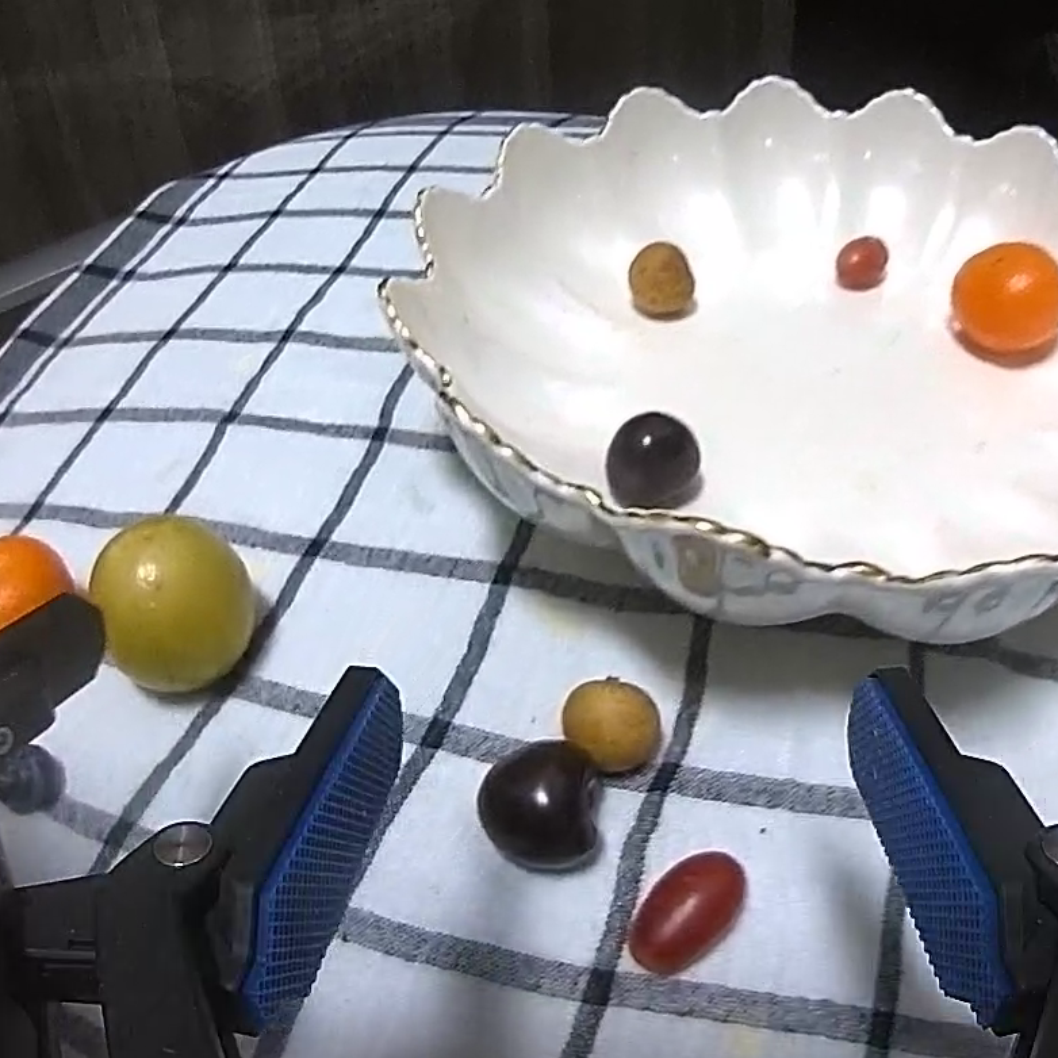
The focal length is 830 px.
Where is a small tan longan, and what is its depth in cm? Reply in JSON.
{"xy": [610, 720], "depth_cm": 18.3}
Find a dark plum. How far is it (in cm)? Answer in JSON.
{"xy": [651, 460], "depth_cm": 23.4}
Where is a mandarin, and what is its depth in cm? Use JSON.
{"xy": [1009, 298], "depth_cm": 27.9}
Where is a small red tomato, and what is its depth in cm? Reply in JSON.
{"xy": [861, 260], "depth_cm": 32.8}
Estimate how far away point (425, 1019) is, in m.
0.144
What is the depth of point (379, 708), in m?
0.109
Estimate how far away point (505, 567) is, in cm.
24.1
